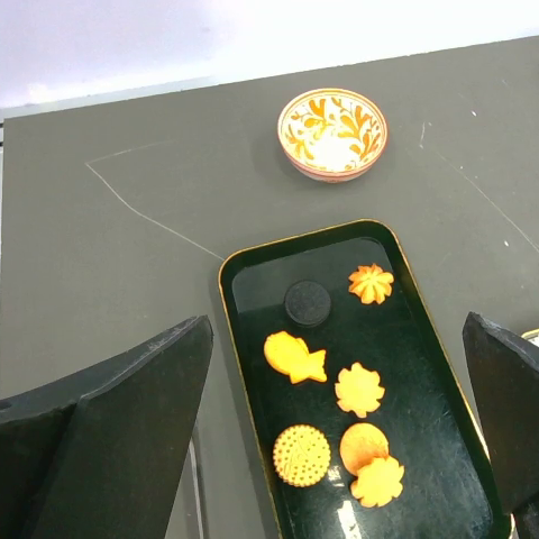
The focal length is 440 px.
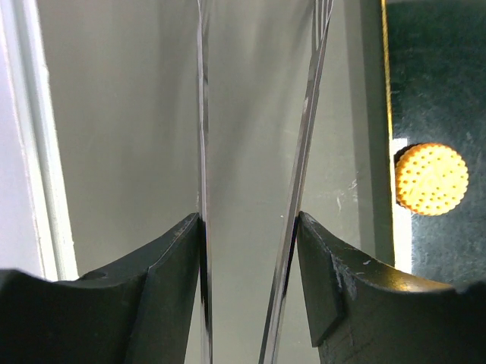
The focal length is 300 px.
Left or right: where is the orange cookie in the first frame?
Right.
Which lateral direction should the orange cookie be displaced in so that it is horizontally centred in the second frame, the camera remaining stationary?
Left.
